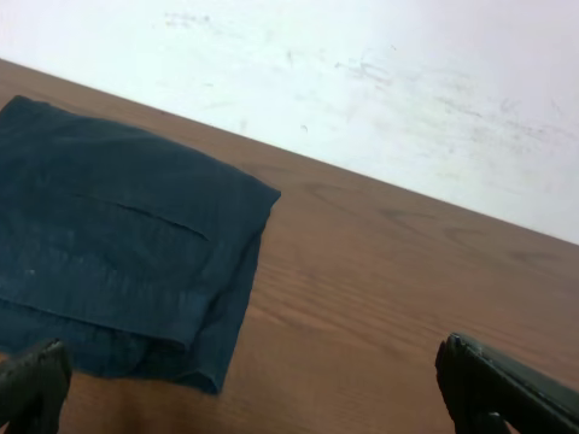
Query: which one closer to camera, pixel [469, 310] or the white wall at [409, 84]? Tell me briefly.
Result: Pixel [469, 310] is closest.
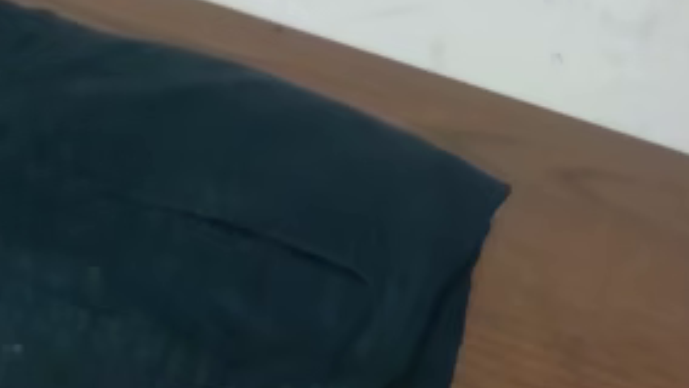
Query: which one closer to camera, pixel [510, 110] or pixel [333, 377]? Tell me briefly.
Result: Pixel [333, 377] is closest.
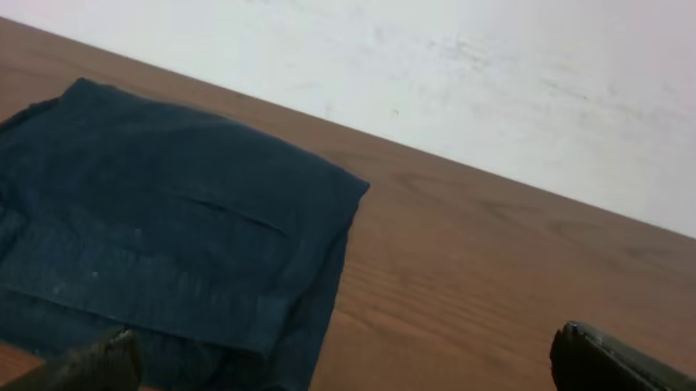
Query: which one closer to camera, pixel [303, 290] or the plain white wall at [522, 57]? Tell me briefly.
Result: Pixel [303, 290] is closest.
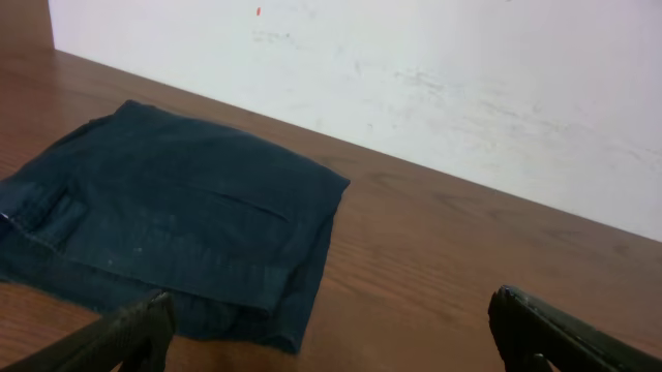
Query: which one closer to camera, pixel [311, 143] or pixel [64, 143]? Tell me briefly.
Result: Pixel [64, 143] is closest.
